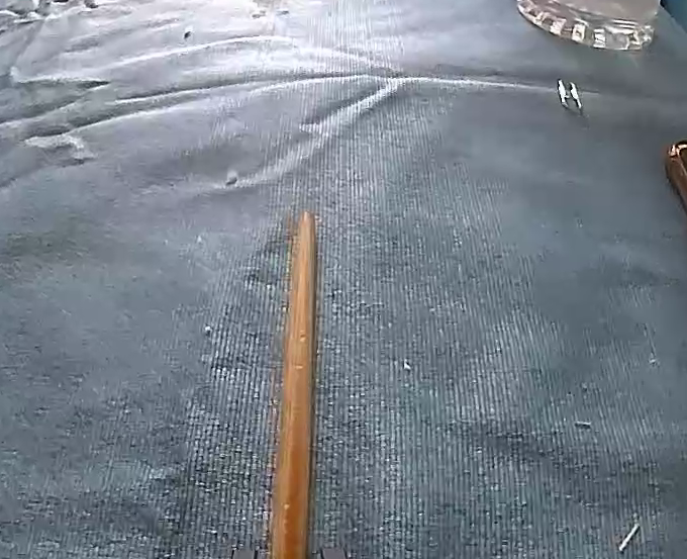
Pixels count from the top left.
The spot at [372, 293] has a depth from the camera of 17.3 cm.
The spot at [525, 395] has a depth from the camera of 15.1 cm.
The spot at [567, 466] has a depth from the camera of 13.7 cm.
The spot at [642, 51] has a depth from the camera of 29.4 cm.
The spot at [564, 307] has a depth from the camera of 17.0 cm.
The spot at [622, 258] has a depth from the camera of 18.5 cm.
